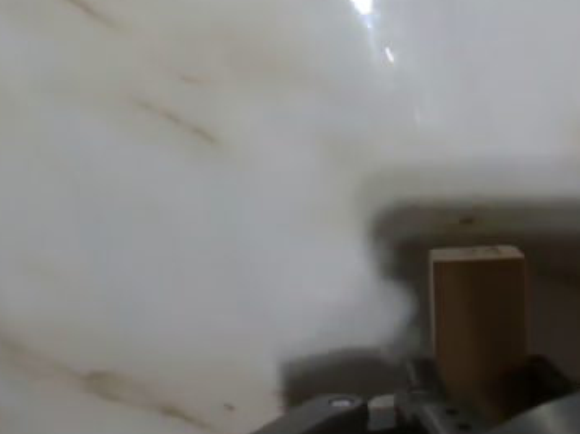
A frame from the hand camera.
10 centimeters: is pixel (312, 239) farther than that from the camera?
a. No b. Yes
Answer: b
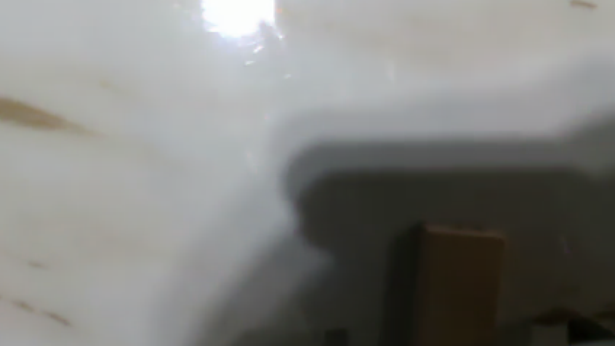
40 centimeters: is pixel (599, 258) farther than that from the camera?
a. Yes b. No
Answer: b
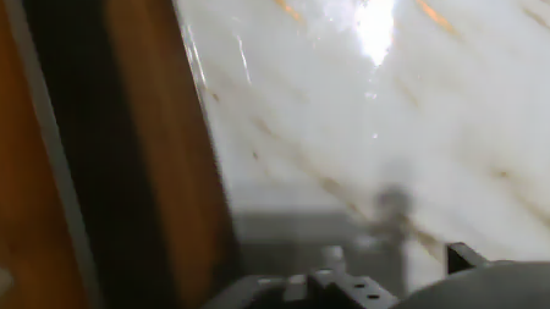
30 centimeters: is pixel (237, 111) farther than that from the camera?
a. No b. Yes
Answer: b
